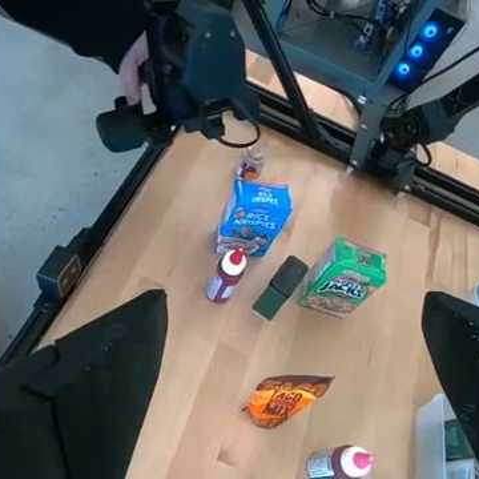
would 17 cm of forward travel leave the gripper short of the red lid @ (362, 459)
yes

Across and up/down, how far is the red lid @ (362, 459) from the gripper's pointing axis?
right 9.3 cm; down 30.6 cm

